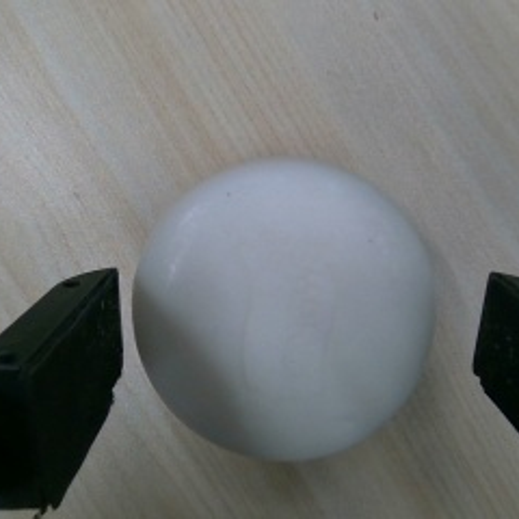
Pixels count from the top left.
[request] Judging by the image, how wide do you think the round white soap bar is in meters?
[reply] 0.061
[request] I want to know how far the round white soap bar is from the camera. (Unit: meters)
[reply] 0.094
